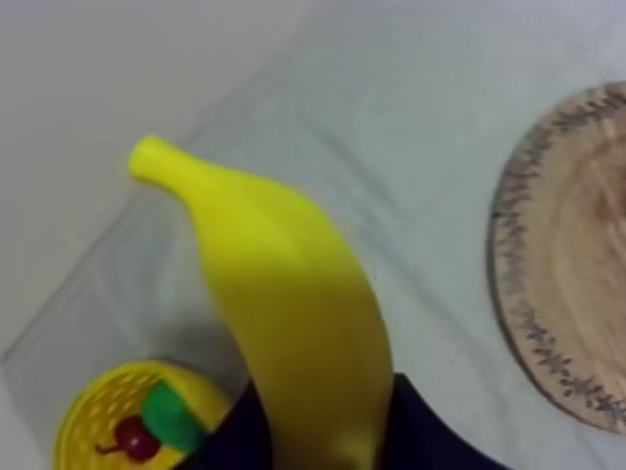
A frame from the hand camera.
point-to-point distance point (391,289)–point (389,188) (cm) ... 9.2
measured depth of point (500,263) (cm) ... 39.6
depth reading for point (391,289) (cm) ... 43.0
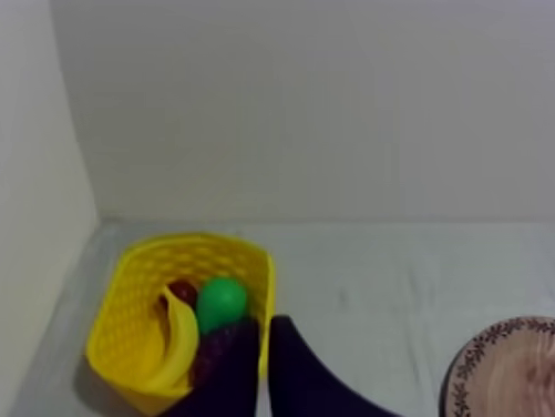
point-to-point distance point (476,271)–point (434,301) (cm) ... 10.4
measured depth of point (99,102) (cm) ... 61.3
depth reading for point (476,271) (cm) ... 60.7
